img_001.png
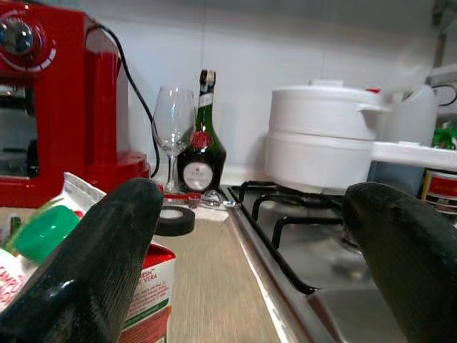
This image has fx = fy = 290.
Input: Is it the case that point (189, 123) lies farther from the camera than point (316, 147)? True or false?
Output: True
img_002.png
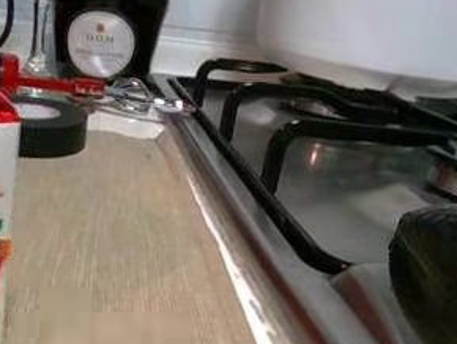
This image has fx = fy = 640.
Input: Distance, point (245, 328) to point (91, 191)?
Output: 5.2 inches
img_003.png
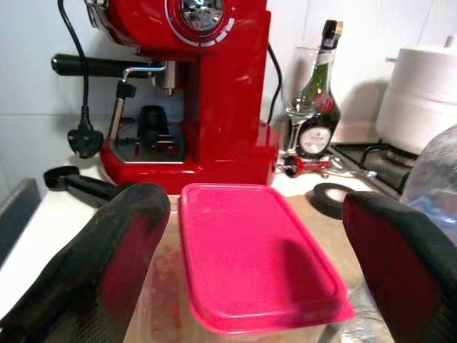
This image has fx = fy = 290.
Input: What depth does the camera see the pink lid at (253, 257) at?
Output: 5.1 inches
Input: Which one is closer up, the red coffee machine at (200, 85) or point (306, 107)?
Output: The red coffee machine at (200, 85)
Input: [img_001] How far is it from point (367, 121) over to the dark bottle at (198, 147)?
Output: 11.5 inches
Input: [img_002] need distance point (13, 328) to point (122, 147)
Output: 8.6 inches
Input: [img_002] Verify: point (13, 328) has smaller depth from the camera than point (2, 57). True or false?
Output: True
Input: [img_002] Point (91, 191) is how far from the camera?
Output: 12.2 inches
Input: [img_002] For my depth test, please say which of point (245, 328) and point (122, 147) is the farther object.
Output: Point (122, 147)
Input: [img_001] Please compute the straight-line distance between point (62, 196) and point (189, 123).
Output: 15.1 inches
